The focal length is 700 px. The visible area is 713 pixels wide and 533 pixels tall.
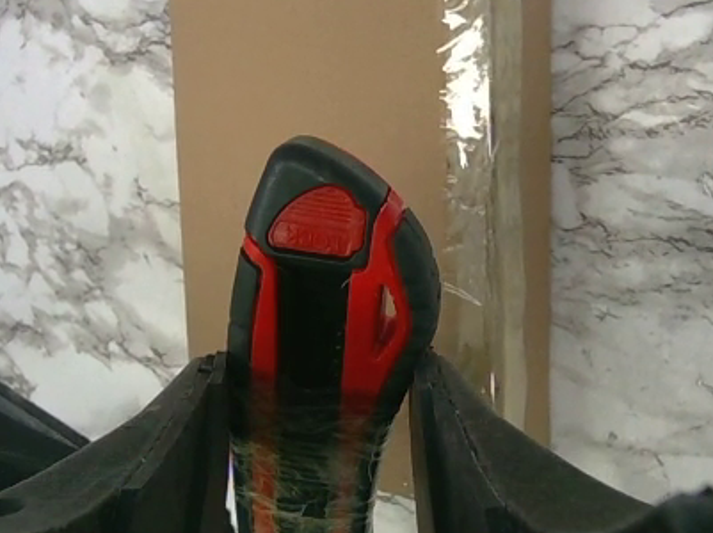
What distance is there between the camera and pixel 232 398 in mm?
140

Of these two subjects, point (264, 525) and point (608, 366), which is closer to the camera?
point (264, 525)

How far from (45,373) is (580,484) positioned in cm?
60.1

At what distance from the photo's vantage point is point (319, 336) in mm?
130

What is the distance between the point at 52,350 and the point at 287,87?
38.4 centimetres

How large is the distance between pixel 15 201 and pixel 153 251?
18.9cm

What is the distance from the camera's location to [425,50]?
0.881ft

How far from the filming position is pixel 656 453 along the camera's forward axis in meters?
0.30

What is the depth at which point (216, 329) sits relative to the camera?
361 millimetres

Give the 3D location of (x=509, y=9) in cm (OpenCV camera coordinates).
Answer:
(5.7, -9.6, 26.2)

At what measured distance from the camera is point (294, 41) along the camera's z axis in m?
0.31

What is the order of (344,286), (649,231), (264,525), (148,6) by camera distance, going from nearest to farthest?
1. (344,286)
2. (264,525)
3. (649,231)
4. (148,6)

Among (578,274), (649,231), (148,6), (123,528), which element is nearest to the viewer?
(123,528)

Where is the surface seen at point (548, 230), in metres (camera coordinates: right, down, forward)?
(0.085, -0.016, 0.309)

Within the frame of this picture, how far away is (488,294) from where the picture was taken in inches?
10.40

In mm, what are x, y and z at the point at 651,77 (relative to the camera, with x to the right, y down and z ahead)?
(119, -76, 281)

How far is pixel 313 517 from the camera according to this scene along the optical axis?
153mm

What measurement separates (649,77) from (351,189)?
20.9 centimetres

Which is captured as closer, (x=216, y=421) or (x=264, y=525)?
(x=216, y=421)

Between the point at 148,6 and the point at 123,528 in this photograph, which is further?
the point at 148,6

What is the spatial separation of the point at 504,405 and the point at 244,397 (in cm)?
15.6

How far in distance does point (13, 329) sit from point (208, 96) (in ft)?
1.27

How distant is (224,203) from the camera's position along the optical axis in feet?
1.14
